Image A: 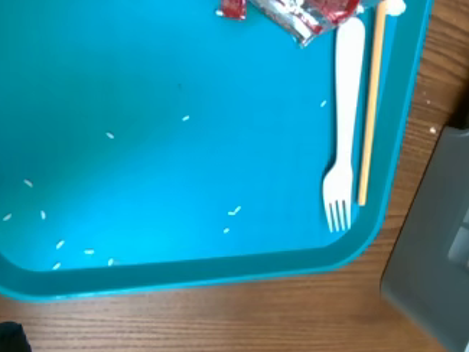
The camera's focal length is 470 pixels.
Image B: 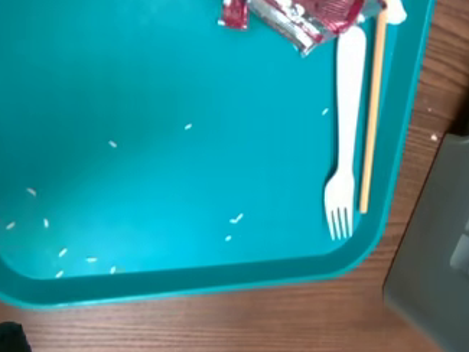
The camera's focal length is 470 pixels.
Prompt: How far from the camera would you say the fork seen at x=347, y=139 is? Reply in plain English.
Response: The camera sees the fork seen at x=347, y=139 at a depth of 34.4 centimetres.

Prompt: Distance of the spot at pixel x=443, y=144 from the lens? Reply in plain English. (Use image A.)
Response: The spot at pixel x=443, y=144 is at a depth of 38.1 centimetres.

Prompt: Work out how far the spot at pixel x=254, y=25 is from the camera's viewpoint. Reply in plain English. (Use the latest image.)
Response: In camera coordinates, the spot at pixel x=254, y=25 has a depth of 30.1 centimetres.

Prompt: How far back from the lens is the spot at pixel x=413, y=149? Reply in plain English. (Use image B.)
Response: The distance between the lens and the spot at pixel x=413, y=149 is 38.1 centimetres.

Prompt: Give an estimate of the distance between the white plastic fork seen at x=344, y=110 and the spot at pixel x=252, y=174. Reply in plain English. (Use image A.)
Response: distance from the white plastic fork seen at x=344, y=110 to the spot at pixel x=252, y=174 is roughly 8.1 centimetres

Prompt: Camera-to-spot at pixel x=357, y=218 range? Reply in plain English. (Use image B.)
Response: Seen from the camera, the spot at pixel x=357, y=218 lies at a depth of 38.1 centimetres.

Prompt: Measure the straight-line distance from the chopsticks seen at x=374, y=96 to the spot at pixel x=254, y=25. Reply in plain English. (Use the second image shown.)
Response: The estimated distance from the spot at pixel x=254, y=25 to the chopsticks seen at x=374, y=96 is 10.3 centimetres.

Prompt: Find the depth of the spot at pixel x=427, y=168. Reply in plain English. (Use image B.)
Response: Relative to the camera, the spot at pixel x=427, y=168 sits at a depth of 39.3 centimetres.

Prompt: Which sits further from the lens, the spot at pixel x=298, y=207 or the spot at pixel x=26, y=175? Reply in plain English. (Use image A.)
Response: Between the spot at pixel x=26, y=175 and the spot at pixel x=298, y=207, the object deeper in the scene is the spot at pixel x=298, y=207.

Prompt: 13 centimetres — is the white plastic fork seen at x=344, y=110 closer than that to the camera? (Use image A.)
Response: No.

